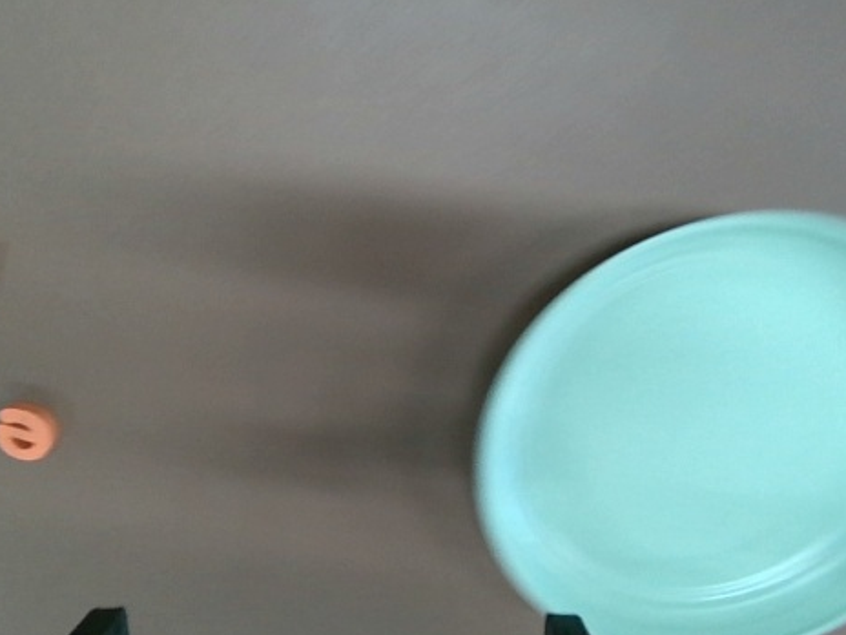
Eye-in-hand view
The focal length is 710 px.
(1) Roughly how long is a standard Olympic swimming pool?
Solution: 50 metres
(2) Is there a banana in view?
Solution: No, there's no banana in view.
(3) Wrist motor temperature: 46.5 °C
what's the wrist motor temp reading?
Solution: 46.5 °C
(4) Estimate how far the green plate near x=732, y=433 sits to the left or right of the gripper tips. I need it in inches. Number only. Count left as positive.
Solution: -6.2
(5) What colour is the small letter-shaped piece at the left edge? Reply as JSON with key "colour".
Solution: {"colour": "orange"}
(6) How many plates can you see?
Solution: There is one plate.
(7) How far does the hand have to reach forward to get level with the green plate near x=732, y=433, in inches? Number only.
Solution: 5.4
